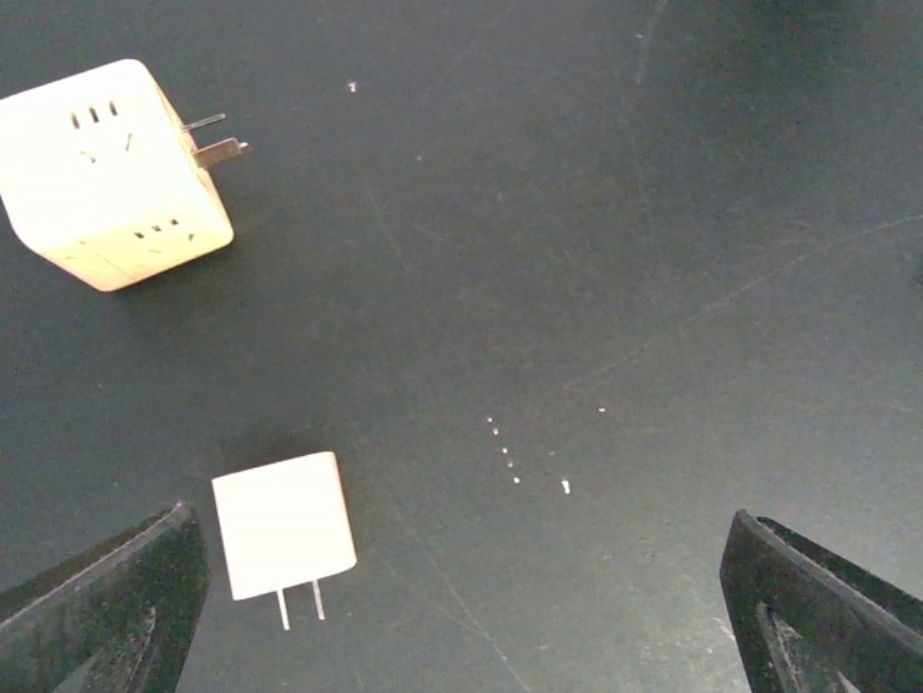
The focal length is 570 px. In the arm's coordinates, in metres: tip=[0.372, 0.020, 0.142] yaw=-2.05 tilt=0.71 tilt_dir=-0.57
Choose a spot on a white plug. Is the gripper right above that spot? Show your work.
White plug: at (107, 188)
Spot straight below the gripper: (442, 522)
Error right in the image ≈ -0.114 m
Error up in the image ≈ 0.105 m
Image right, in the arm's axes = (cos(yaw), sin(yaw)) = (cos(-2.05), sin(-2.05)) = (-0.461, -0.887)
Image up, in the arm's axes = (-sin(yaw), cos(yaw)) = (0.887, -0.461)
Move = error right * image right + error up * image up = -0.114 * (-0.461, -0.887) + 0.105 * (0.887, -0.461) = (0.146, 0.053) m
Target = tip + move = (0.372, 0.020) + (0.146, 0.053) = (0.518, 0.073) m
Length of the move = sqrt(0.146^2 + 0.053^2) = 0.155 m
Lined up (within 0.02 m)? 0.155 >= 0.02, so no
